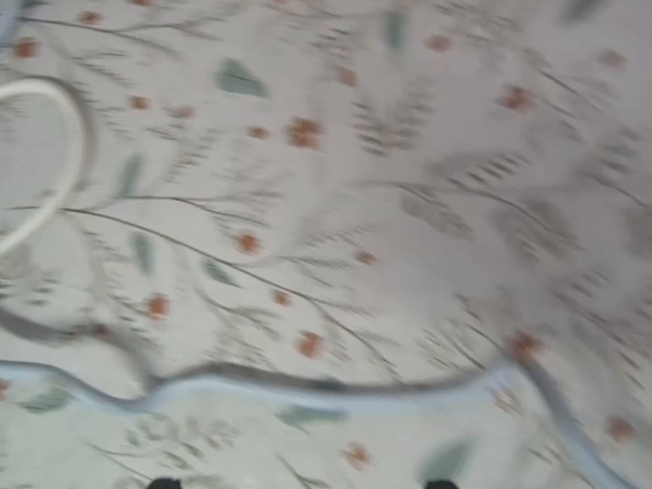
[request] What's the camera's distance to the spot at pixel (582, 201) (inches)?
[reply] 9.2 inches
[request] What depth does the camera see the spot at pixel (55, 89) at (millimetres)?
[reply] 262 millimetres
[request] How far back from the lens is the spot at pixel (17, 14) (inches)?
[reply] 10.8 inches
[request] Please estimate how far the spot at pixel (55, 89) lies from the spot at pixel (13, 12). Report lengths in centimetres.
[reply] 6.1 centimetres
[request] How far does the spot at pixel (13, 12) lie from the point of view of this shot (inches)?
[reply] 10.9 inches
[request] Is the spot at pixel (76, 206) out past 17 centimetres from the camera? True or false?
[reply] true
